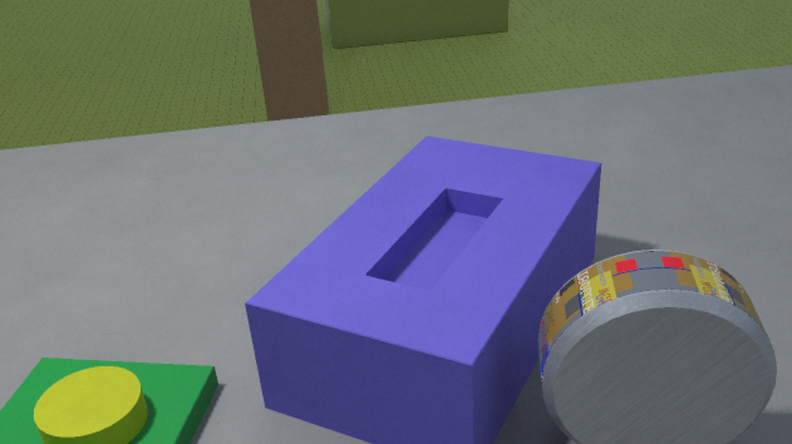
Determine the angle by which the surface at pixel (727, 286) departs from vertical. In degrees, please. 56
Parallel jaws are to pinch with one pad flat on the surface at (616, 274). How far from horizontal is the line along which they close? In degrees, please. 67
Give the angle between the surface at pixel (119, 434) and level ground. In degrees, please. 90
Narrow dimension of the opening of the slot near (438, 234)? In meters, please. 0.031
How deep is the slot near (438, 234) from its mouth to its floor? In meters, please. 0.013
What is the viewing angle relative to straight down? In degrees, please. 60
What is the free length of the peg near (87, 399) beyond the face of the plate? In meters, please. 0.013
